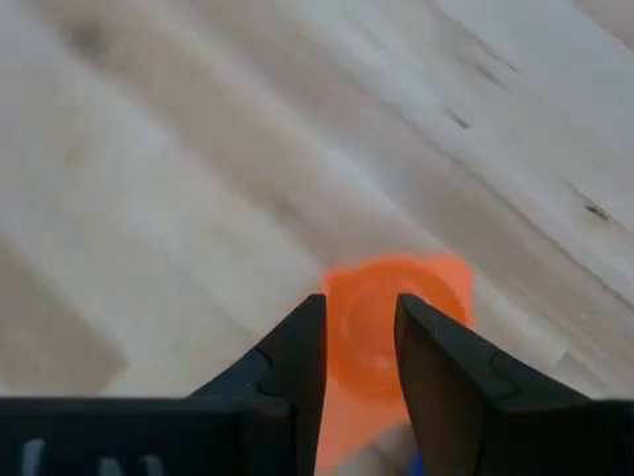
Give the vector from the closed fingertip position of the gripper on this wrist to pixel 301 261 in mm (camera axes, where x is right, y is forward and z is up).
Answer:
(-19, 81, 9)

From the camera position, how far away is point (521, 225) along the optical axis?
18.8 cm

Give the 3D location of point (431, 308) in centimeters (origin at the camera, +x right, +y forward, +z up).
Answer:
(2.5, 9.5, -1.6)

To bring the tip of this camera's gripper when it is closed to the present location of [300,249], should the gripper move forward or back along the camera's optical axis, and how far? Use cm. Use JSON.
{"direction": "forward", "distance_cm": 8.1}

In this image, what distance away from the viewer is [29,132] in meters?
0.197

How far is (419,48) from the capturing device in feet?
0.635

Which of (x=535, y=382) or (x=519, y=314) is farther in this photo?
(x=519, y=314)

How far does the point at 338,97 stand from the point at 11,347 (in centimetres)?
18.3

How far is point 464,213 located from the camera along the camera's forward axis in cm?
18.9

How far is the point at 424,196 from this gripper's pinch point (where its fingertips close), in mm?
96

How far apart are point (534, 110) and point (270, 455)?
0.196 metres

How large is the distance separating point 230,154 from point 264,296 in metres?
0.065

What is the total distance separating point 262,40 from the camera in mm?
196

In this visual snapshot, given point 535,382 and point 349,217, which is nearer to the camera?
point 535,382

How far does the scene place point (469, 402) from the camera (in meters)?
0.064

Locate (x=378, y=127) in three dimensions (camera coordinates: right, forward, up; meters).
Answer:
(0.028, 0.192, 0.049)

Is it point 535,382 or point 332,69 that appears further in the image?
point 332,69

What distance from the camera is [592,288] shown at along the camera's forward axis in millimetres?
185

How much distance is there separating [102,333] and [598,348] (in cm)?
21.8

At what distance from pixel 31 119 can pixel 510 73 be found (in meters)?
0.219

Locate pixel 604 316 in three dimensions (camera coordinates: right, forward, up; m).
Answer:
(0.126, 0.184, -0.034)

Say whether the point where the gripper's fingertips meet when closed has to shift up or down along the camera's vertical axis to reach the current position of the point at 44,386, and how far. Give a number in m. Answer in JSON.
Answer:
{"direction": "down", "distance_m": 0.046}

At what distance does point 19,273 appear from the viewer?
19.3 centimetres

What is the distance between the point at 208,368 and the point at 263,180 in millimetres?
86

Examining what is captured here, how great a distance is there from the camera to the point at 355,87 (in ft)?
0.634
